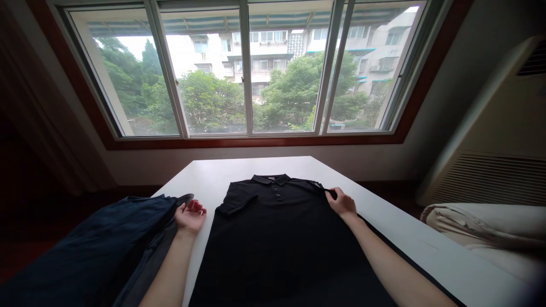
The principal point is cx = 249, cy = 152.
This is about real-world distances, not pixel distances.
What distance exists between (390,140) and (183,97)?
7.468 m

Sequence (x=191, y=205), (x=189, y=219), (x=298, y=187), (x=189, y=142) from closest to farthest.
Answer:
(x=189, y=219) → (x=191, y=205) → (x=298, y=187) → (x=189, y=142)

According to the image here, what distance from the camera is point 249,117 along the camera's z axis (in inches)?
51.94

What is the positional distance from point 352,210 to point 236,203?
1.190 ft

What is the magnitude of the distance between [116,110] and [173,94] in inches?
32.06

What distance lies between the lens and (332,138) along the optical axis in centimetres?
150.3

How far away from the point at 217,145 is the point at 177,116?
22.08 inches

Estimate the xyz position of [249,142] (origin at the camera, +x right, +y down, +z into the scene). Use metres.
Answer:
(0.005, -0.155, 1.487)

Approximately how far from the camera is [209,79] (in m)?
6.266

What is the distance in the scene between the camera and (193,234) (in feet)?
1.141

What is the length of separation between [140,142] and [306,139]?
1.926 meters

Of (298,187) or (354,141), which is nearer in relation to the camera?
(298,187)

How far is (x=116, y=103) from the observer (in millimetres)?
1499

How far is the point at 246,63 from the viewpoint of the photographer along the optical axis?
44.31 inches

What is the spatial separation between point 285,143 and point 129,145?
6.131 feet

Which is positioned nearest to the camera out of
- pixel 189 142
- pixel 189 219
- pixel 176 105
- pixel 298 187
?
pixel 189 219

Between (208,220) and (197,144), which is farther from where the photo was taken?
(197,144)

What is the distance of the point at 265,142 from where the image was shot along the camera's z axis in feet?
4.894

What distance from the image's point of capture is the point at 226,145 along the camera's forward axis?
153.7cm

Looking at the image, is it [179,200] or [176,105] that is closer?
[179,200]

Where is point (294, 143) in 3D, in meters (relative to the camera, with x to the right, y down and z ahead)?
(0.521, -0.140, 1.546)

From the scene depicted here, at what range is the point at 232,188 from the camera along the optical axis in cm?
59.4

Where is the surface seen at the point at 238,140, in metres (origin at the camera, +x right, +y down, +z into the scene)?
(-0.122, -0.174, 1.450)
